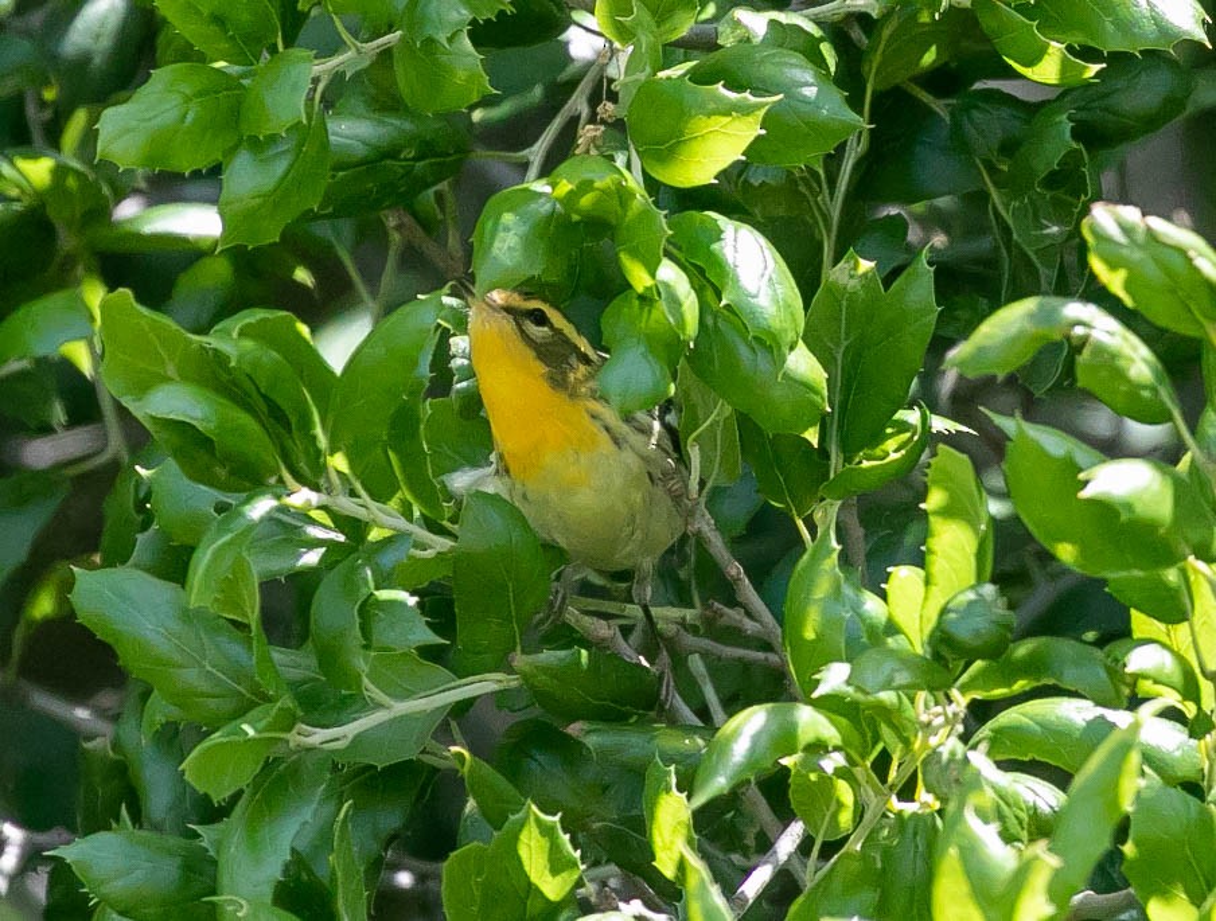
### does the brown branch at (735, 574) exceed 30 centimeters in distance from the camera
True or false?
true

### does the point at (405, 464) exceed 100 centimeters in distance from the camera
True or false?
false

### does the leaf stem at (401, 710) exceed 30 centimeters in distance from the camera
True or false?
true

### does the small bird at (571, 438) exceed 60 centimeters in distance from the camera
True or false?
true

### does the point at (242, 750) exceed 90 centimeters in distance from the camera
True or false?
false

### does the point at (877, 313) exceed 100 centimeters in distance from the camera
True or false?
false

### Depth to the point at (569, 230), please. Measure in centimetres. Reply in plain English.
The depth is 52.8 centimeters.

